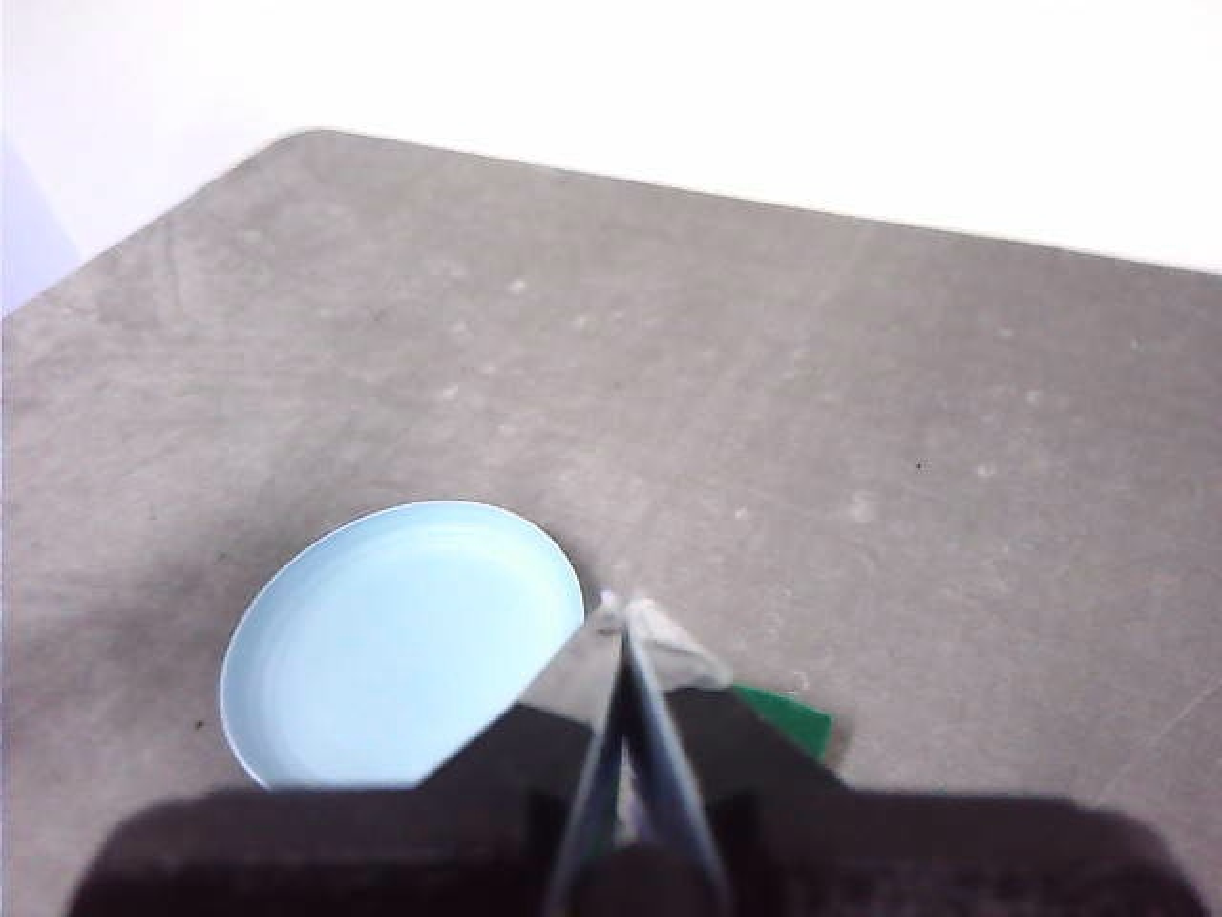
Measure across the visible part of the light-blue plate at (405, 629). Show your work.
Real size ≈ 19.8 cm
Opposite edges: (244, 765), (530, 523)
Size in the image = sqrt((530 - 244)^2 + (765 - 523)^2) = 375 px
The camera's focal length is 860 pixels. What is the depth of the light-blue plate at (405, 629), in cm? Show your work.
Distance = focal length * real size / size in the image = 860 * 19.8 / 375 = 45.4 cm
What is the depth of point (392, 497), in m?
0.592
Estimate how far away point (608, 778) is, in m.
0.106
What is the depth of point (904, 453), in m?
0.578
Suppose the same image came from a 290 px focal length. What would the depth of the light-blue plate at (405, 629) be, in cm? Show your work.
Distance = focal length * real size / size in the image = 290 * 19.8 / 375 = 15.3 cm
